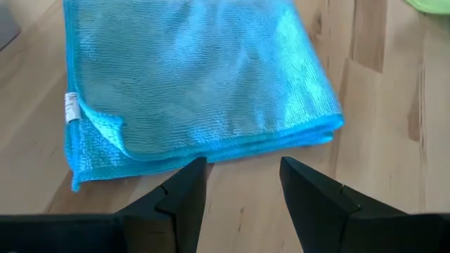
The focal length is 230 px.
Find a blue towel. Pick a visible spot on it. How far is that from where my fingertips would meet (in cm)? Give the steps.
Where the fingertips would meet: at (247, 168), depth ≈ 11.0 cm
Blue towel: at (199, 83), depth ≈ 17.8 cm
Forward = object depth − fingertip depth = 17.8 − 11.0 = 6.8 cm
Right of the fingertips ≈ -3.1 cm
Down from the fingertips ≈ -5.5 cm
Total distance = √(forward² + right² + down²) = √(6.8² + (-3.1)² + (-5.5)²) = 9.3 cm
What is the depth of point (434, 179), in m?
0.21
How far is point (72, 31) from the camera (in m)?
0.17
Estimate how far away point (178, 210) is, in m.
0.06
